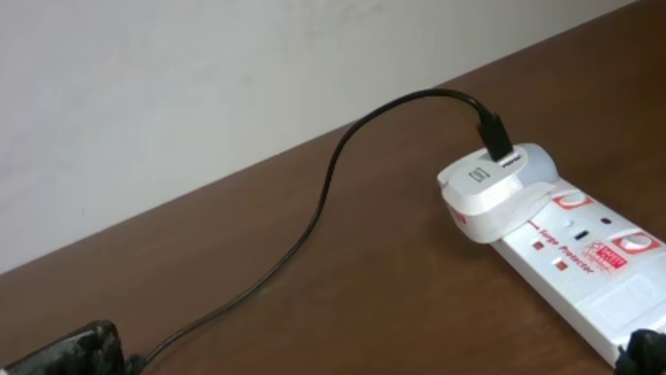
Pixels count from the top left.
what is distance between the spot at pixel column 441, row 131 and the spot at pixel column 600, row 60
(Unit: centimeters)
17.3
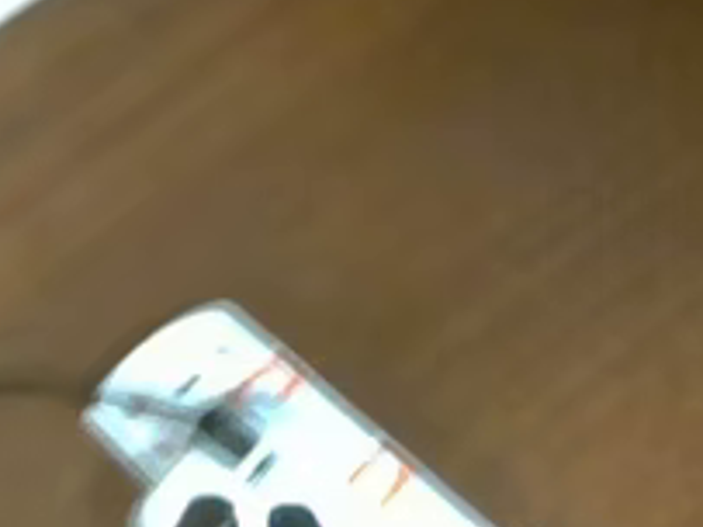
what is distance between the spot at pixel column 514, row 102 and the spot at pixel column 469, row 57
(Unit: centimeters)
3.3
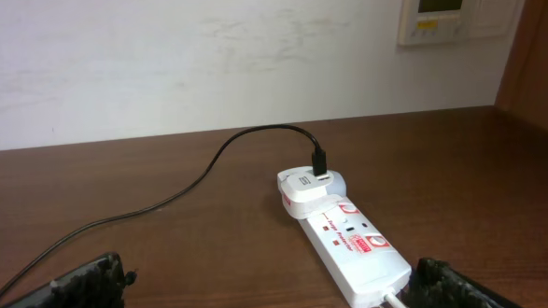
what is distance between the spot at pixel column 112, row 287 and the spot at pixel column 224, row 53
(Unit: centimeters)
51.1
